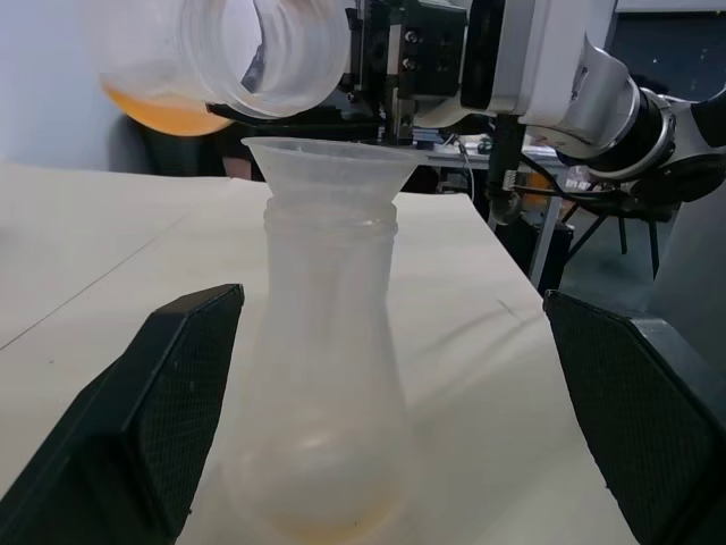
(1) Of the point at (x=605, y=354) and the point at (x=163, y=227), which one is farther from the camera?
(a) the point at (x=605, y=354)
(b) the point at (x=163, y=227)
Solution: (b) the point at (x=163, y=227)
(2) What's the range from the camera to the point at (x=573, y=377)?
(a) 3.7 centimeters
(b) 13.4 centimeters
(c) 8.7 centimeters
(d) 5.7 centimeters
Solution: (c) 8.7 centimeters
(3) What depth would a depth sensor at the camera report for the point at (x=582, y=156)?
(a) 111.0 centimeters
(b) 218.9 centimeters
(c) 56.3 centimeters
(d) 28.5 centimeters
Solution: (d) 28.5 centimeters
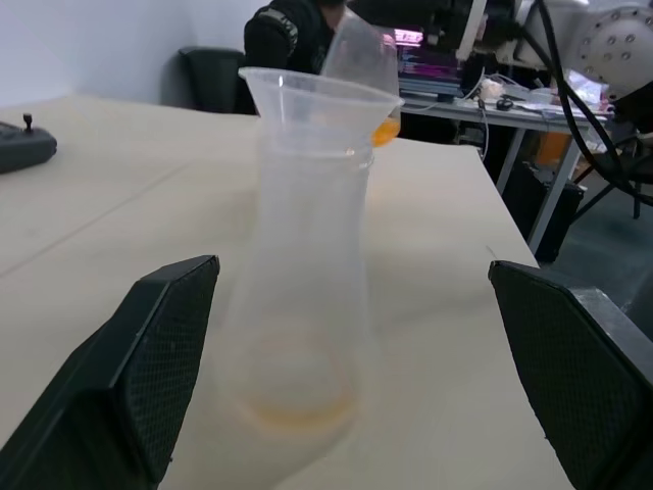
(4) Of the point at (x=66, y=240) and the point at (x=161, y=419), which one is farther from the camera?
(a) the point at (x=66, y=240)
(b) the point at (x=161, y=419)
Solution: (a) the point at (x=66, y=240)
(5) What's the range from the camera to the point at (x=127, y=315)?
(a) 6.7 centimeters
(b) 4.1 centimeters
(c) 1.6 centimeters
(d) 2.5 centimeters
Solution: (a) 6.7 centimeters
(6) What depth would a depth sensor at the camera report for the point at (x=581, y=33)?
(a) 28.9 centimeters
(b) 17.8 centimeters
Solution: (a) 28.9 centimeters
